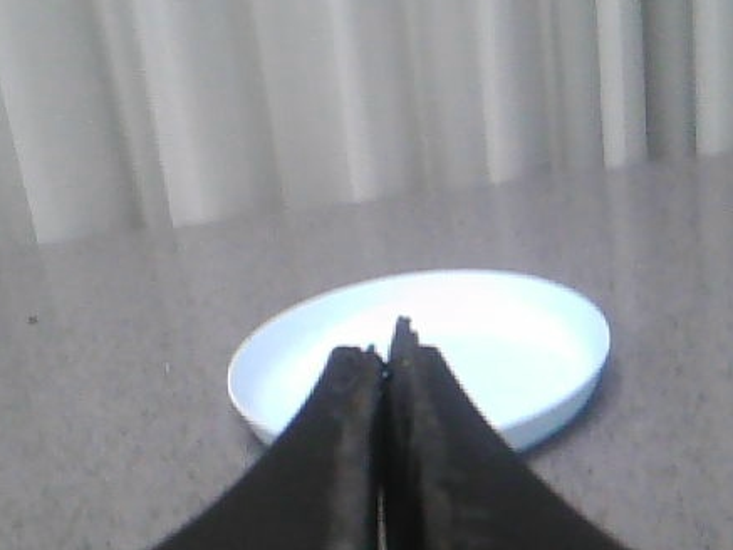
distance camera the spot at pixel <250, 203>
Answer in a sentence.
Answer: Looking through the camera, the spot at pixel <250, 203> is about 30.6 inches away.
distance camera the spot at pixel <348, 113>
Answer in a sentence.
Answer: The spot at pixel <348, 113> lies at roughly 29.1 inches from the camera.
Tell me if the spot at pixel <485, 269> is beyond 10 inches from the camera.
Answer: Yes.
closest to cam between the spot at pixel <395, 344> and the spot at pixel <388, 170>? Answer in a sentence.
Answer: Looking at the spot at pixel <395, 344> and the spot at pixel <388, 170>, the camera sits closer to the spot at pixel <395, 344>.
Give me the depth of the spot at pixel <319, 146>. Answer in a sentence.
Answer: Along the camera's viewing axis, the spot at pixel <319, 146> is 29.9 inches out.
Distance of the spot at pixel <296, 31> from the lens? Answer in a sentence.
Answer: The camera is separated from the spot at pixel <296, 31> by 28.4 inches.
